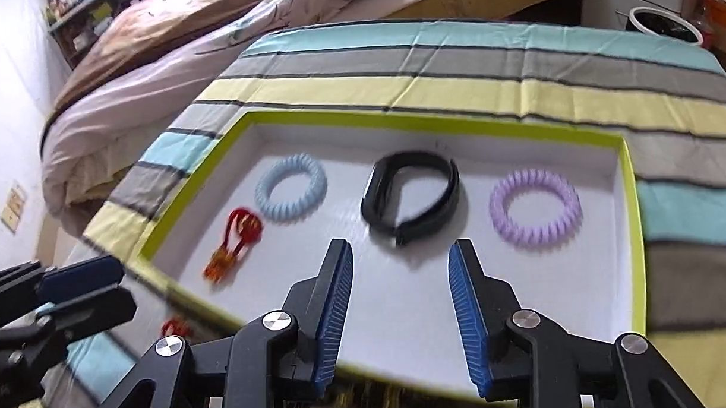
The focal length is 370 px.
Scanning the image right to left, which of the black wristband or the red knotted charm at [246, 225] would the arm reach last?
the red knotted charm

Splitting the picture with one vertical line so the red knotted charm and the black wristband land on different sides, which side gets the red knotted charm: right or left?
left

